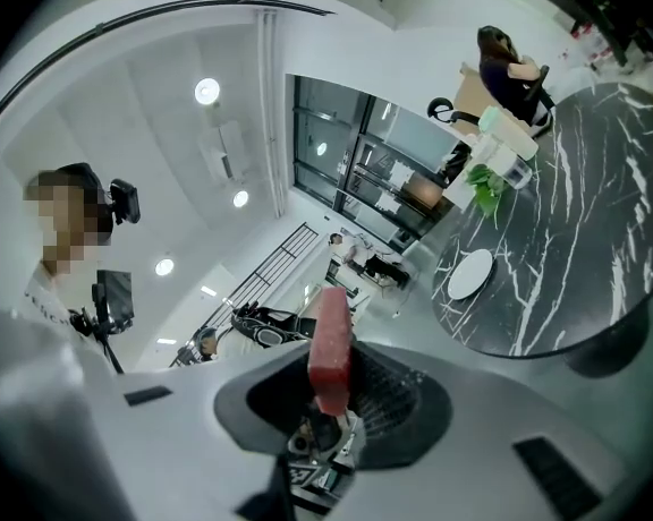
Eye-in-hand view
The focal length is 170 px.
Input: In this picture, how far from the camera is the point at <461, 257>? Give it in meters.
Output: 0.47 meters
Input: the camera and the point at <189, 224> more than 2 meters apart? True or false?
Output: True
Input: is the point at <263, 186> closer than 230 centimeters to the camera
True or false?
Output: False
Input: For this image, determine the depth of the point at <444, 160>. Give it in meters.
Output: 2.26 meters
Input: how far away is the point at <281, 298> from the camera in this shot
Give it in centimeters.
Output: 501 centimeters
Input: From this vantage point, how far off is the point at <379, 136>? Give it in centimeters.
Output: 299 centimeters
